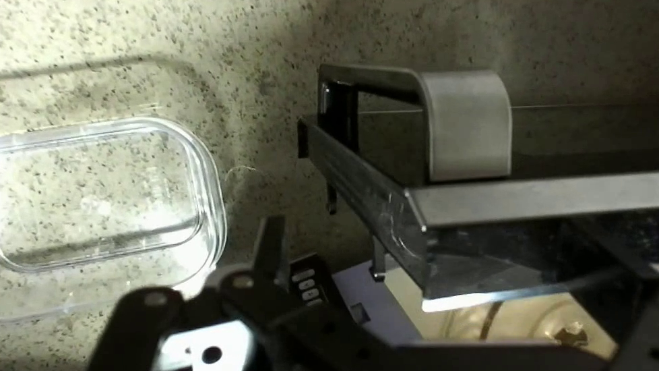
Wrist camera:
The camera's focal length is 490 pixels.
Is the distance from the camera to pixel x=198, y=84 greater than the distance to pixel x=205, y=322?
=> yep
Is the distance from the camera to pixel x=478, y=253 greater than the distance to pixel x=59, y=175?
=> nope
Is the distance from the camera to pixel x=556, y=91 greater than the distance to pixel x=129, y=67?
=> yep
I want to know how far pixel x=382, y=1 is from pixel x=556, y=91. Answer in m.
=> 0.187
